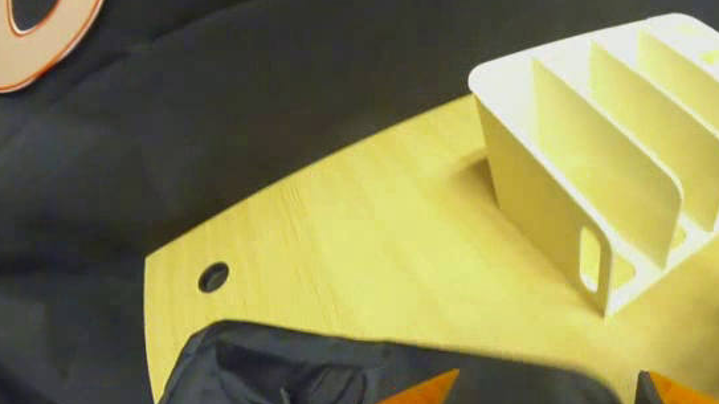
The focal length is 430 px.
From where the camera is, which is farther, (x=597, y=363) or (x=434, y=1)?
(x=434, y=1)

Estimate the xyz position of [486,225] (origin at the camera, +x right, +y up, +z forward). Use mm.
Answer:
(153, -33, 494)

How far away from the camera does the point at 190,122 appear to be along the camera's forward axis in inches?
23.97

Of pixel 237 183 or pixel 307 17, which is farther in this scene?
pixel 237 183

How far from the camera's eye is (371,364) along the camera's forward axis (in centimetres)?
36.8

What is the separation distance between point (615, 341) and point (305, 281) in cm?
37.3

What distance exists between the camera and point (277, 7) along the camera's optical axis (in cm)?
52.1

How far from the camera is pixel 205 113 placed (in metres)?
0.606

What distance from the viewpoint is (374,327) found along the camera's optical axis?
44.3 cm

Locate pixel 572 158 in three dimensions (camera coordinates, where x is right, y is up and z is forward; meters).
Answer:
(0.237, 0.059, 0.431)

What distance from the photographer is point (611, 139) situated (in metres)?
0.342

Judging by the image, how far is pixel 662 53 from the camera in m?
0.407

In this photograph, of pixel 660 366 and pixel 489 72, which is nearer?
pixel 660 366

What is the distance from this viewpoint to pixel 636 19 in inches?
26.11

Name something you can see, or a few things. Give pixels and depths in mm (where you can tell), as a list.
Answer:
- bookshelf (644, 143)
- worktop (359, 236): 561 mm

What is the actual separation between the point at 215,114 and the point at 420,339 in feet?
1.519

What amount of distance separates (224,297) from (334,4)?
47.1 centimetres

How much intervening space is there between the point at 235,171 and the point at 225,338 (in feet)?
1.152
